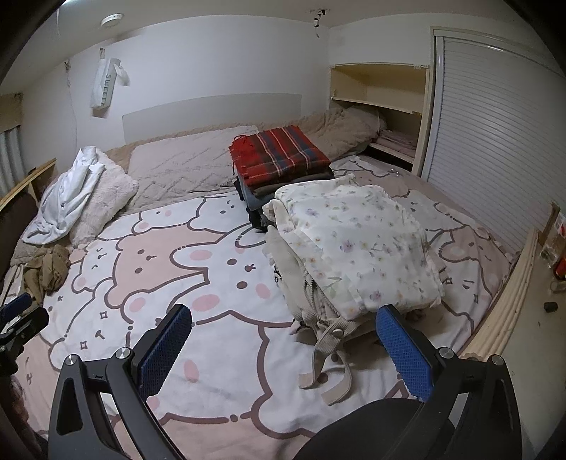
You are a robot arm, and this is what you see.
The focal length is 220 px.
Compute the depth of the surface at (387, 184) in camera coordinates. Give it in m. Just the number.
0.93
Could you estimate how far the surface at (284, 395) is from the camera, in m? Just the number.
0.29
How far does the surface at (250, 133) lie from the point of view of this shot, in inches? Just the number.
40
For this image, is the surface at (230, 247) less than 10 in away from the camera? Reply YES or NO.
NO
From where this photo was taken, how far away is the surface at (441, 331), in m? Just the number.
0.34
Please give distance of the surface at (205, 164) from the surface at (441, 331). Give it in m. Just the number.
1.01
